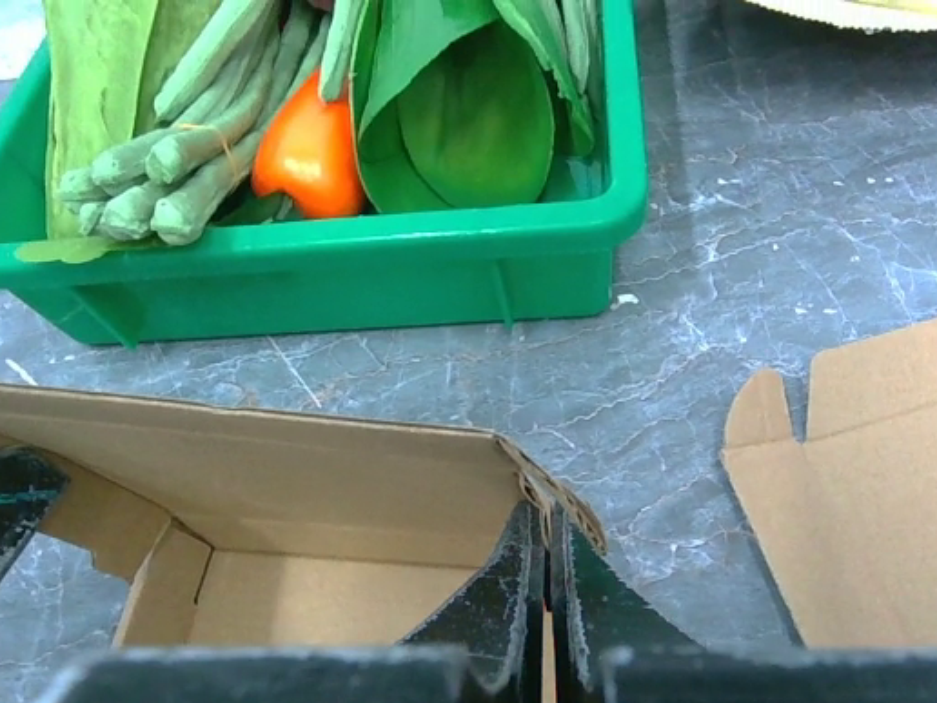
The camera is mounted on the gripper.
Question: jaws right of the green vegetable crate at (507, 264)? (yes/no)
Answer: Yes

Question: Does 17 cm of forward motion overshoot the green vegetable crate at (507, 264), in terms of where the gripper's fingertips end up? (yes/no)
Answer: Yes

